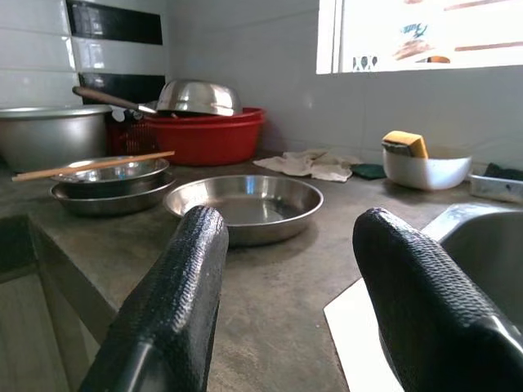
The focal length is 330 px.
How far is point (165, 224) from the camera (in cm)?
40.4
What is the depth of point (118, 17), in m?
1.001
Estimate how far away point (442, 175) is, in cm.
50.9
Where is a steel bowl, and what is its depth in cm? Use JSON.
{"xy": [182, 97], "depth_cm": 72.4}
